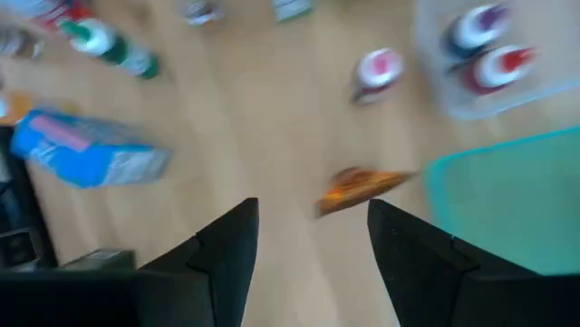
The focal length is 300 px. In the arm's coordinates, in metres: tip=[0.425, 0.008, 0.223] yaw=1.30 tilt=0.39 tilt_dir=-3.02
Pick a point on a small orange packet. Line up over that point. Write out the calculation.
Small orange packet: at (357, 189)
Going straight down, the gripper lands at: (329, 177)
Gap right in the picture ≈ 0.025 m
Gap up in the picture ≈ -0.003 m
Picture right, in the arm's axes = (cos(yaw), sin(yaw)) = (cos(1.30), sin(1.30)) = (0.267, 0.964)
Picture up, in the arm's axes = (-sin(yaw), cos(yaw)) = (-0.964, 0.267)
Move = gap right × picture right + gap up × picture up = 0.025 × (0.267, 0.964) + (-0.003) × (-0.964, 0.267) = (0.010, 0.023) m
New position = tip + move = (0.425, 0.008) + (0.010, 0.023) = (0.435, 0.031) m
Distance to move = √(0.010² + 0.023²) = 0.025 m
Lined up before moving (within 0.02 m)? 0.025 ≥ 0.02, so no
